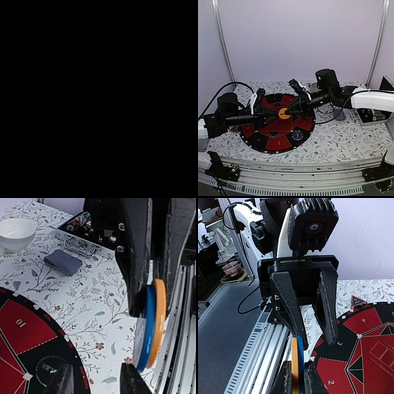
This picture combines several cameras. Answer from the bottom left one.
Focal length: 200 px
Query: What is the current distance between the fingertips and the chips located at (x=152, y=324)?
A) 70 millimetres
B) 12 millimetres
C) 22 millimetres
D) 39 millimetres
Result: D
